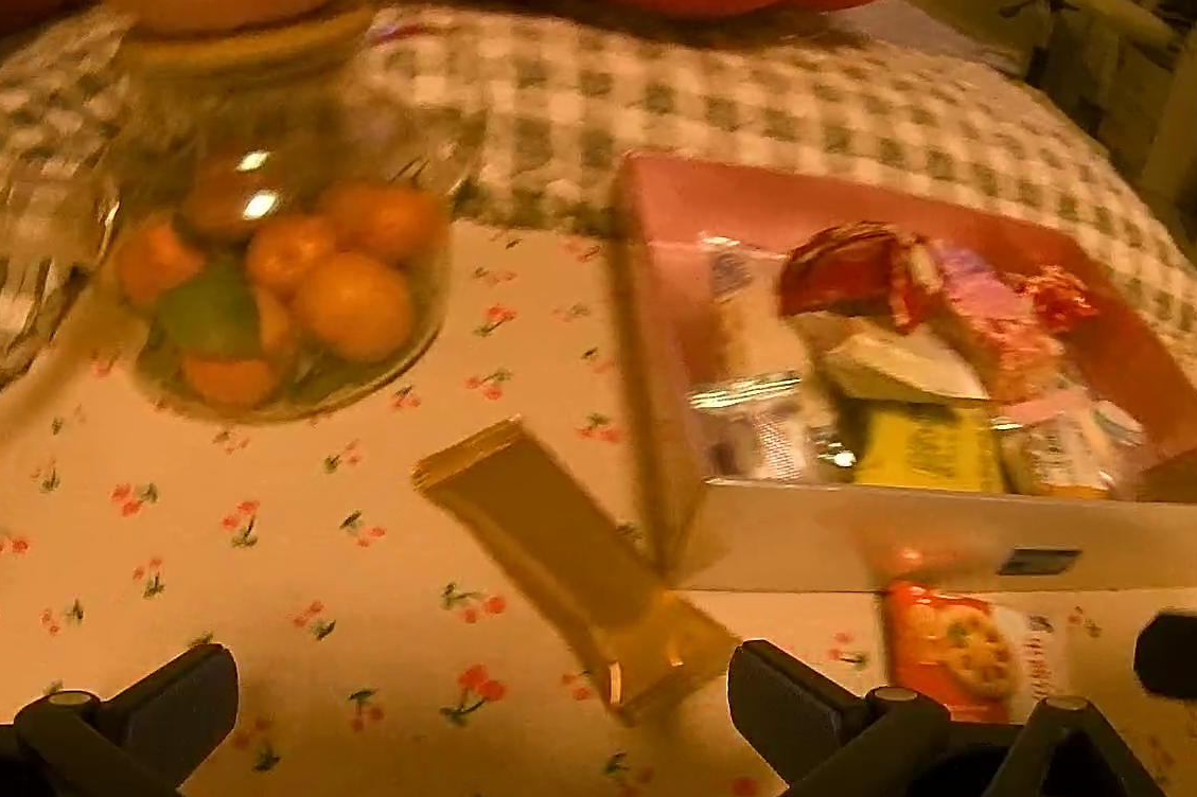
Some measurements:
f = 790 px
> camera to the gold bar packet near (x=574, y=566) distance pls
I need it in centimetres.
approx. 21.7 centimetres
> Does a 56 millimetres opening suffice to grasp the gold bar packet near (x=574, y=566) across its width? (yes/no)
yes
